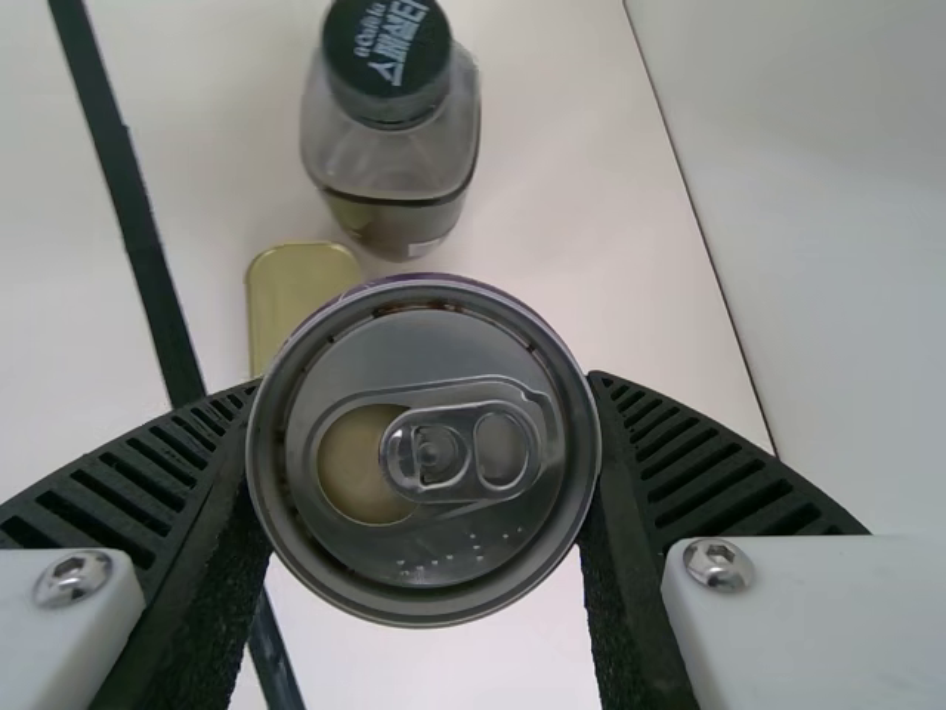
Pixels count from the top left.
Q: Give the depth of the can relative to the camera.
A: about 9.2 centimetres
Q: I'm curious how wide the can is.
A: about 5.5 centimetres
